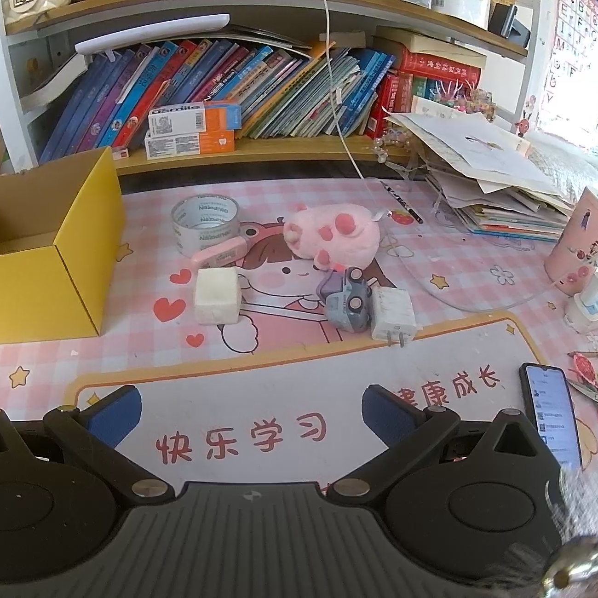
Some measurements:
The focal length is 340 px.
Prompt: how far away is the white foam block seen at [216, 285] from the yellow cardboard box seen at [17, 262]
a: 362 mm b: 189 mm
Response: b

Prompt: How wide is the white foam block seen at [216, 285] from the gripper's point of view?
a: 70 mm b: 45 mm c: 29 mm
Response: b

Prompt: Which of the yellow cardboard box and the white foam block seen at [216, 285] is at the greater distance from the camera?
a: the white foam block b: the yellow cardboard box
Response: a

